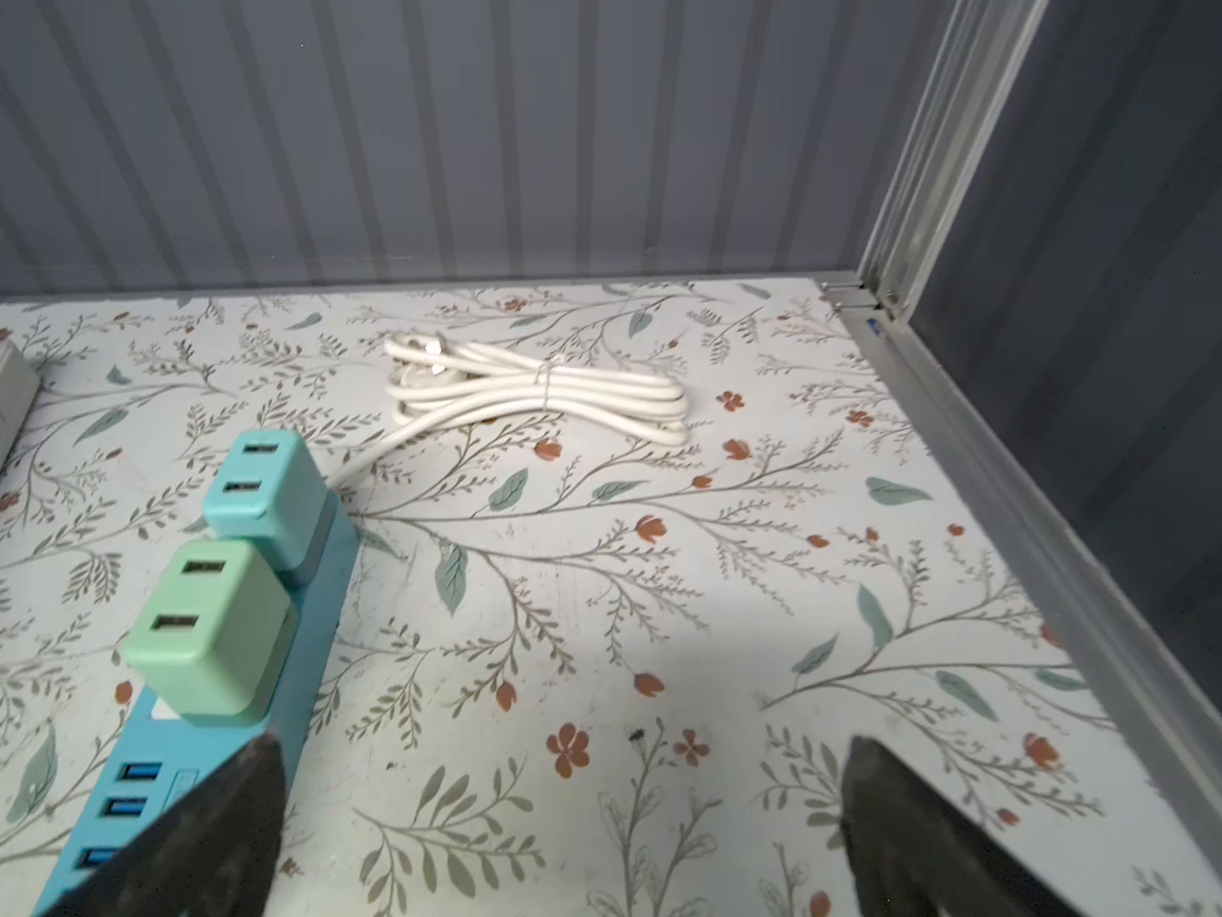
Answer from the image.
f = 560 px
Do you think the plug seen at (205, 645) is too wide for the gripper fingers if they open to 3 in? (yes/no)
Answer: No.
Move the square blue socket block seen at (267, 498), not the camera: which way, horizontally, gets it centred in the image?
Answer: right
In the image, going from the plug to the square blue socket block seen at (267, 498), is the direction up or down?
Answer: up
